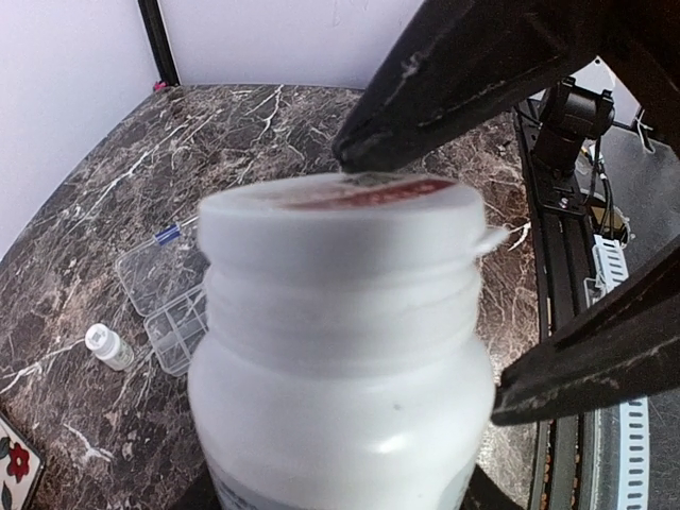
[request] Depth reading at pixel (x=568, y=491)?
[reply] 20.8cm.
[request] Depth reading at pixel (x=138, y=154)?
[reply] 51.3cm.
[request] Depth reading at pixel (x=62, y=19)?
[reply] 41.3cm.
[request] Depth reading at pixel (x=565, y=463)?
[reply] 22.2cm.
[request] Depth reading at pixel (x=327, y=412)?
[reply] 4.3cm.
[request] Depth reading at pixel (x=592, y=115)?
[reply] 32.0cm.
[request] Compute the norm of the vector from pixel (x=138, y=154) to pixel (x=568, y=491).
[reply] 68.4cm.
